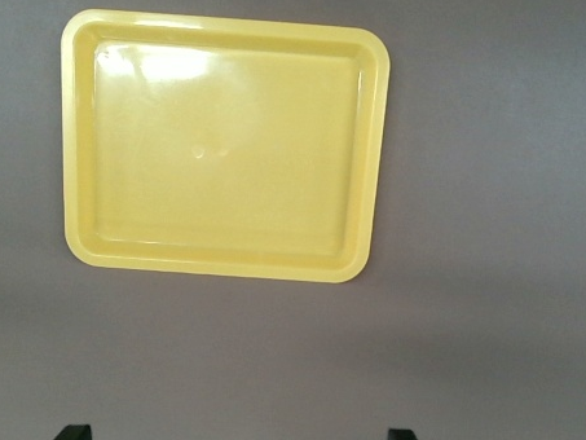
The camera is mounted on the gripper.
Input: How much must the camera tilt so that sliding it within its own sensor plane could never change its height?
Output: ~8 deg.
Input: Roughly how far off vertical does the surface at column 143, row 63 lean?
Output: ~89 deg.
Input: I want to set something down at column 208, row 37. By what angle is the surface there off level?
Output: ~67 deg.
